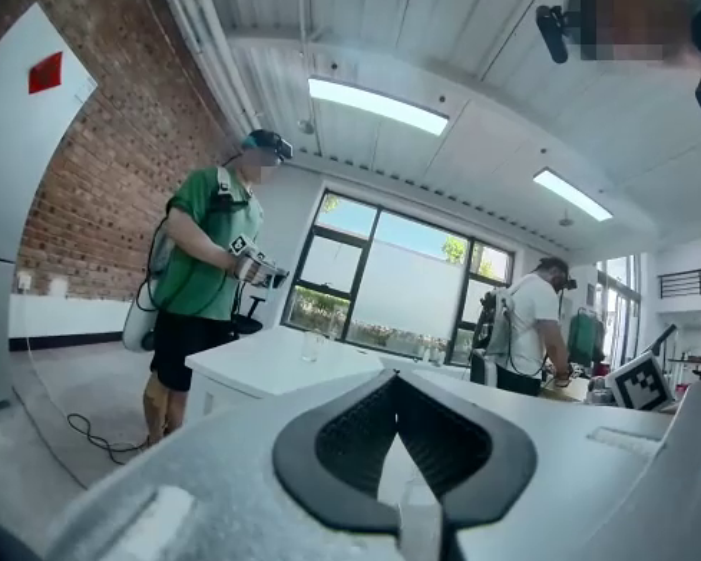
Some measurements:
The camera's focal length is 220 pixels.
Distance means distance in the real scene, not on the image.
Tell me the distance between the spot at (230, 124) and the spot at (475, 151). around 2.83m
Tell me by how much the spot at (273, 322) is farther from the camera than the spot at (475, 151). around 1.06m
Need depth of the spot at (230, 124) from the camera. around 2.10m
Where along the depth axis is the spot at (361, 158), counting from the camera? around 2.70m
